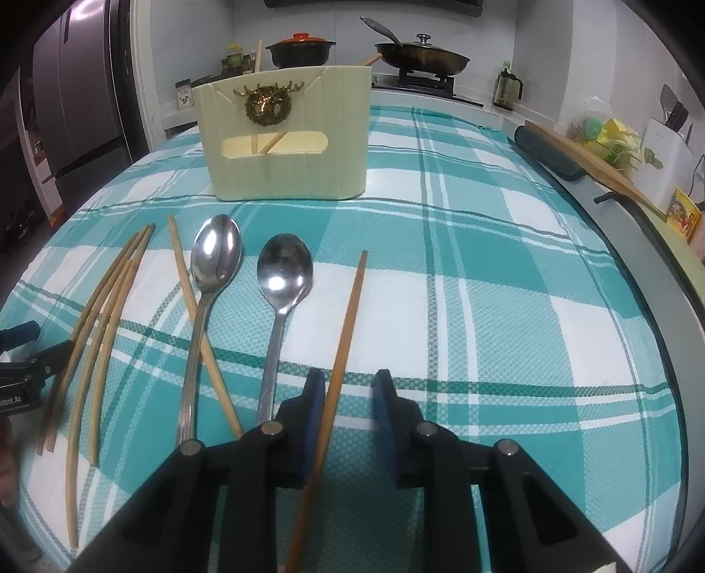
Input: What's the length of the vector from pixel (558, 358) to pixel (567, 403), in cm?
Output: 3.1
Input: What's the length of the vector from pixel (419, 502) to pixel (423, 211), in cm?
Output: 21.6
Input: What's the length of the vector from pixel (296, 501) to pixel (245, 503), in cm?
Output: 5.7
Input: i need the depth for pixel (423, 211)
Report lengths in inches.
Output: 8.8
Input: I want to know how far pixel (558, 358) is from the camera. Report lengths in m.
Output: 0.129
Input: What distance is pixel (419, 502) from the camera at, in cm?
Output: 8.8
